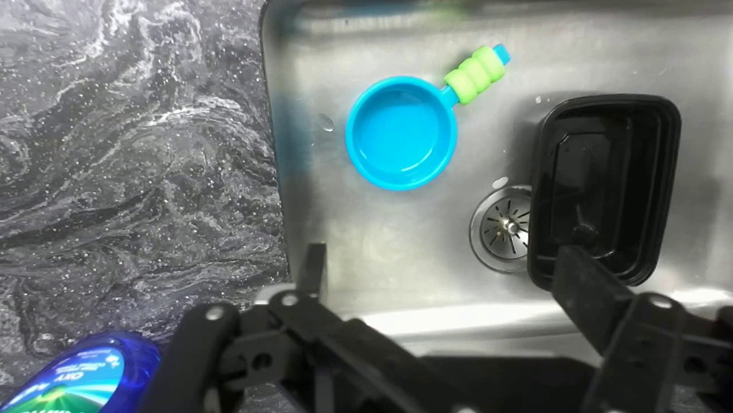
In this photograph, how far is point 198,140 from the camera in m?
0.336

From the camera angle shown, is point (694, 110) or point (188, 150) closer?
point (188, 150)

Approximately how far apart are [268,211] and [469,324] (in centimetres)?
32.5

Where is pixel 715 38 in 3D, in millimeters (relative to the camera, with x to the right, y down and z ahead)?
(389, -189, 468)

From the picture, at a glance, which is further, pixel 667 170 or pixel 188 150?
pixel 667 170

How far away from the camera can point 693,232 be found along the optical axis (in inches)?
20.78

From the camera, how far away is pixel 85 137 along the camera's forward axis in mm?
332

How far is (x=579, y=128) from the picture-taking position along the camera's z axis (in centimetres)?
49.2

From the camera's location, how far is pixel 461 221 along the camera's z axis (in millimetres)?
521

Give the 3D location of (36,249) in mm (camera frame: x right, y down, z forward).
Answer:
(-278, 35, 355)

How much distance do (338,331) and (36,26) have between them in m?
0.361

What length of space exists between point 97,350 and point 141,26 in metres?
0.262

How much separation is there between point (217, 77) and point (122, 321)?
0.232 m

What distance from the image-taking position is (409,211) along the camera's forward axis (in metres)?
0.515

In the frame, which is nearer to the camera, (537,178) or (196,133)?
(196,133)

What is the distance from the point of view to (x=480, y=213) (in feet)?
1.704

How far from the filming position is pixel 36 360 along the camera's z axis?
1.252ft

